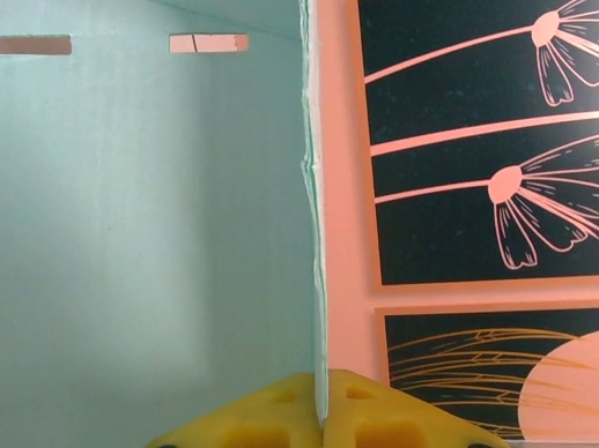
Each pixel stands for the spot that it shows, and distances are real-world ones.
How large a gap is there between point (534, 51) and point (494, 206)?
0.15 metres

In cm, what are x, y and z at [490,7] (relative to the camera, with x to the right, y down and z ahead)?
(17.2, -19.4, 40.4)

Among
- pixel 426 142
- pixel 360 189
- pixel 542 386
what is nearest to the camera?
pixel 426 142

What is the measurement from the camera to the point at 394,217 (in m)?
0.50

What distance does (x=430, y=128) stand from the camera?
0.46m

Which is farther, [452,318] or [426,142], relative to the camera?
[452,318]

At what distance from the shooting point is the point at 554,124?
436 mm

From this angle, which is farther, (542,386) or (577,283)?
(542,386)

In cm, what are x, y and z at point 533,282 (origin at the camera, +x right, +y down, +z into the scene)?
(26.5, 6.6, 50.7)

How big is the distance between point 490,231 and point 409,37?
220 mm

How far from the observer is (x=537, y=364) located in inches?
21.72

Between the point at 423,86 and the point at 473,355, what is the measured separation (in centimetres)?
33.4

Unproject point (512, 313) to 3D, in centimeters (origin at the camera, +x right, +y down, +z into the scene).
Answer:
(25.1, 10.5, 52.7)

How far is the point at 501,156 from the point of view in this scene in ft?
1.50

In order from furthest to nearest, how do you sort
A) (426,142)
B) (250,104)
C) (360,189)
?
(360,189)
(426,142)
(250,104)

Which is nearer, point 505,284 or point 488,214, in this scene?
point 488,214

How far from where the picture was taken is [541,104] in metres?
0.43

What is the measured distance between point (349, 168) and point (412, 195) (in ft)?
0.24

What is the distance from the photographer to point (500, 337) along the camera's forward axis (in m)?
0.54

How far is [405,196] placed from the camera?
0.49m

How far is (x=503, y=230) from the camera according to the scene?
19.20 inches

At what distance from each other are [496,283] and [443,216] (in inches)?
4.15

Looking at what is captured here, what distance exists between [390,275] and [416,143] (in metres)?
0.16
